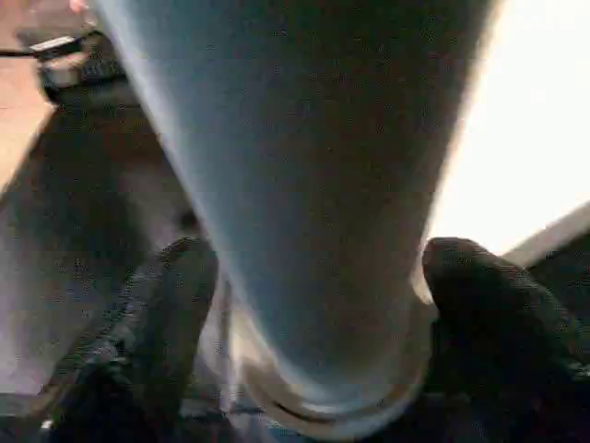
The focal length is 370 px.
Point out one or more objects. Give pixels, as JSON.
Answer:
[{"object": "leg", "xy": [304, 185]}]

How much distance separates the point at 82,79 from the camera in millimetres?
253

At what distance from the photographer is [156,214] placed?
0.600 feet
